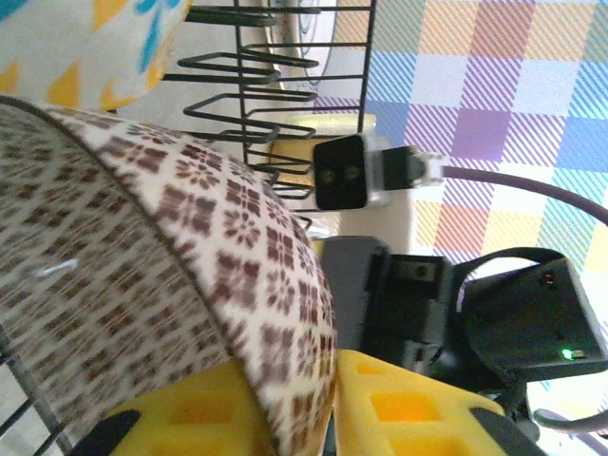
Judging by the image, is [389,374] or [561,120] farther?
[561,120]

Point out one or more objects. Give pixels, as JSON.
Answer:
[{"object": "brown-patterned bowl", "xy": [143, 286]}]

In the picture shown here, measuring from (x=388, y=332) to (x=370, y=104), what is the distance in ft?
2.013

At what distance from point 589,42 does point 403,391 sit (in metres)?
0.786

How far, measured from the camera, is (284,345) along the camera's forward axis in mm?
61

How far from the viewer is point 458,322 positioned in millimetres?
226

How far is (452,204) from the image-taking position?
70.7cm

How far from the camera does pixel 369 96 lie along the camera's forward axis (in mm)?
704

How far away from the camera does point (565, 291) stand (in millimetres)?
190

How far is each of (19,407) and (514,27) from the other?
800 mm

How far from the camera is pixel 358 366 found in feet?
0.262

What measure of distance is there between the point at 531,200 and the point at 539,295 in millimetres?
566

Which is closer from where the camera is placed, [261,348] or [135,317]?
[261,348]

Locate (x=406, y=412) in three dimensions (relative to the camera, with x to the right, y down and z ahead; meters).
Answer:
(0.020, 0.035, 0.070)

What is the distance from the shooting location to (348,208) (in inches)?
8.52

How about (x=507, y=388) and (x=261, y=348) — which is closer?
(x=261, y=348)

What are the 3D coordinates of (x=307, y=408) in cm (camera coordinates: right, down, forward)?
(0.2, 3.1, 6.4)

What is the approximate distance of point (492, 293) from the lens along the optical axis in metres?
0.214
